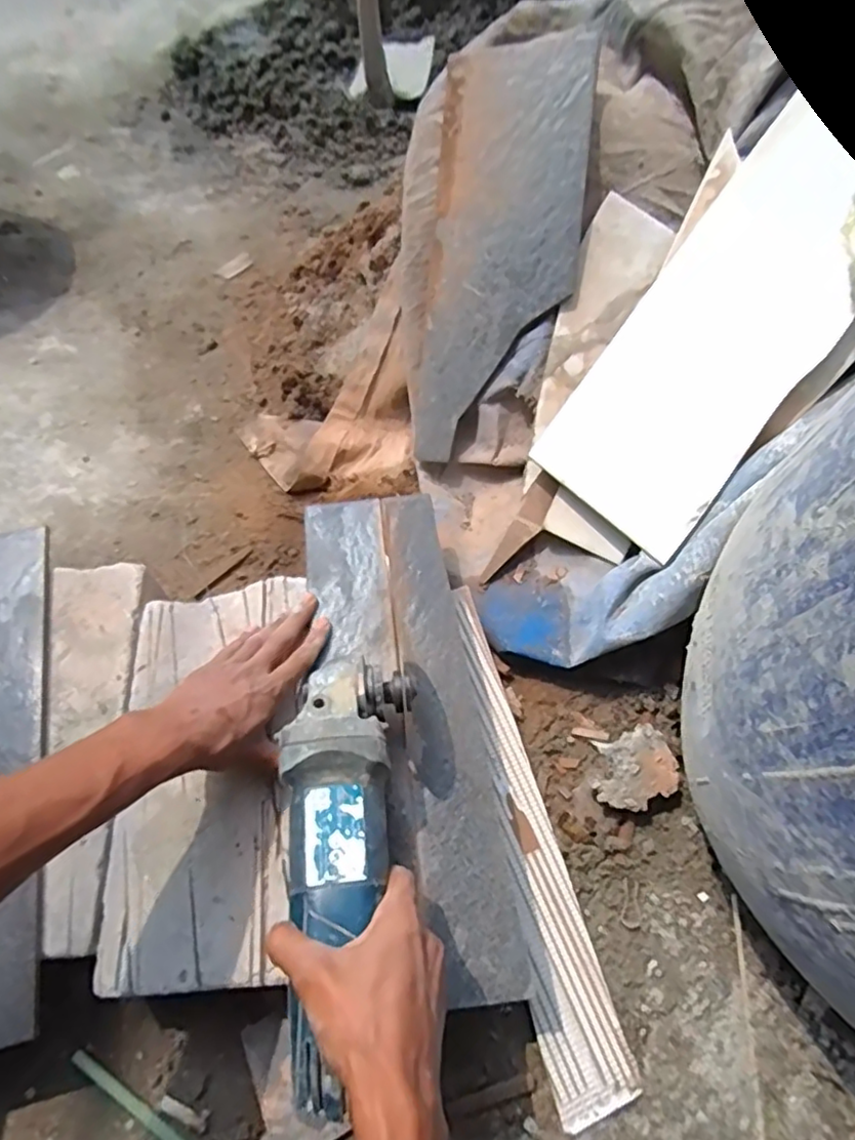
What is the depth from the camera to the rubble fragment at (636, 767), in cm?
52.0
